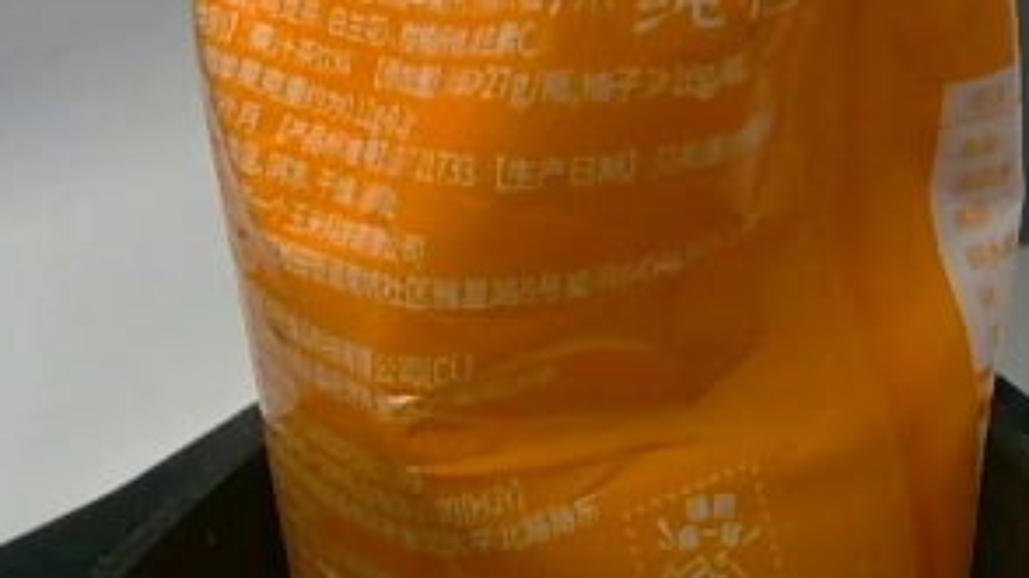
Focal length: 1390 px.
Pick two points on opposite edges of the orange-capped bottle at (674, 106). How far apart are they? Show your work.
Actual span ≈ 6.1 cm
Edge pixels: (208, 106), (1020, 106)
Span in the image = 1020 - 208 = 812 px
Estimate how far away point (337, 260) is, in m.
0.093
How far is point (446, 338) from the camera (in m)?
0.092
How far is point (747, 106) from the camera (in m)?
0.090
